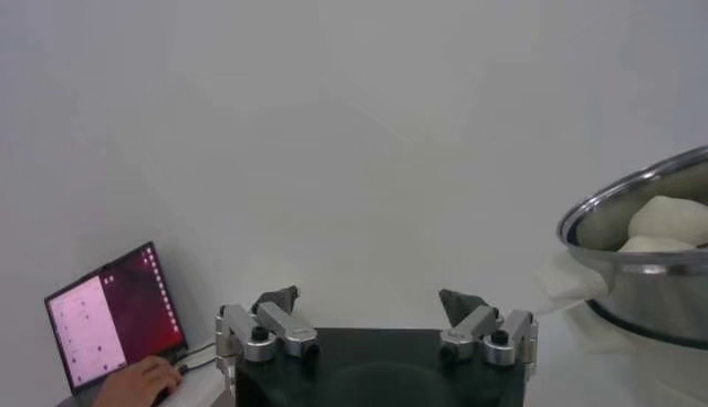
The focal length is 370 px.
Need the closer of the laptop at pixel (112, 314) and the point at (446, 65) to the camera. -> The point at (446, 65) sits closer.
between the point at (621, 74) and the point at (24, 162) which is further from camera -> The point at (24, 162) is more distant.
What's the camera's distance to the point at (23, 344) in m? Roughly is fine. -> Somewhere near 0.94 m.
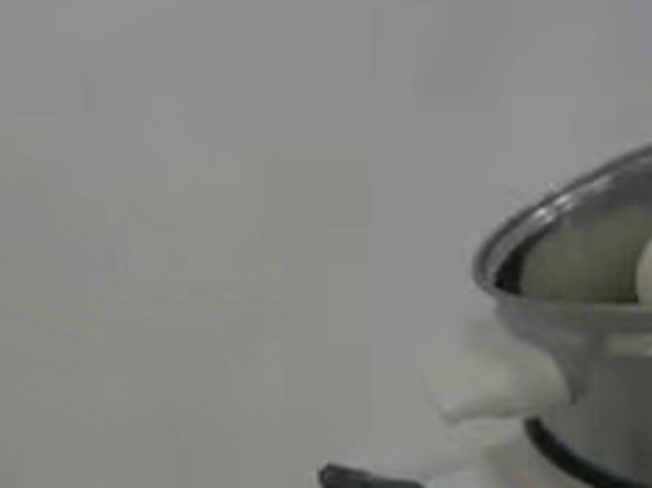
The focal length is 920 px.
Need the closer of the point at (270, 361) and the point at (495, 372) to the camera. -> The point at (495, 372) sits closer.
between the point at (104, 31) and the point at (486, 381) which is further from camera -> The point at (104, 31) is more distant.
What's the camera's distance to the point at (20, 375) in m? Roughly is fine. -> Somewhere near 0.69 m.
